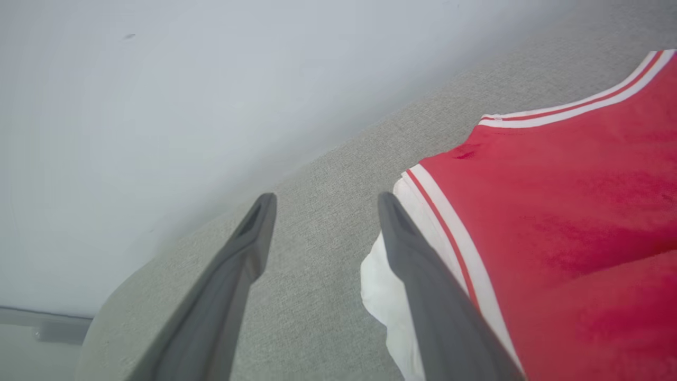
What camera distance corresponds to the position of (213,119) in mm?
387

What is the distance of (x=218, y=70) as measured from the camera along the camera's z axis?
13.38 inches

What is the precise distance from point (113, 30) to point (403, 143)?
34.7cm

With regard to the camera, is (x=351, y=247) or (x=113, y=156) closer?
(x=351, y=247)

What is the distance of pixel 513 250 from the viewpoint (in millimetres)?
175

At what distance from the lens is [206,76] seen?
340 millimetres

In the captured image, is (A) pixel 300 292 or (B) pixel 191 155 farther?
(B) pixel 191 155

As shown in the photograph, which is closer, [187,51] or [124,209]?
[187,51]

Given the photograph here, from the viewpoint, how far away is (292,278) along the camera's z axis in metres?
0.23

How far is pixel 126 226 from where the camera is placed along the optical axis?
0.49m

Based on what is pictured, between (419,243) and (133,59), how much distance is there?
15.30 inches

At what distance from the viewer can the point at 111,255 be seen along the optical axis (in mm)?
531

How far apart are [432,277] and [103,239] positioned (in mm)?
657

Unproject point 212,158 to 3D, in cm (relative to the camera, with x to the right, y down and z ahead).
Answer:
(-20.9, -4.1, 43.7)

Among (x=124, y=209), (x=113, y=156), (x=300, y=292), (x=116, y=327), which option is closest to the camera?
(x=300, y=292)

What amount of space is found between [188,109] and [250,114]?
0.278 feet

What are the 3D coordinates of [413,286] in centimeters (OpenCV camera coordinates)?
(2.1, 2.9, 7.1)

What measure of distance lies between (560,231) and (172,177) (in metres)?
0.51

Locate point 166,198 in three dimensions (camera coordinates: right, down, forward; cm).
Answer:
(-31.2, 2.9, 47.0)

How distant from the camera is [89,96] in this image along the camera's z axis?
0.32m

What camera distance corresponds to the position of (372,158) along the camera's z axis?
28.1cm

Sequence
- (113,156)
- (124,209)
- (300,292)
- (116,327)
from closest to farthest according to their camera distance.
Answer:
(300,292) → (116,327) → (113,156) → (124,209)

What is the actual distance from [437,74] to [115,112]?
492 mm
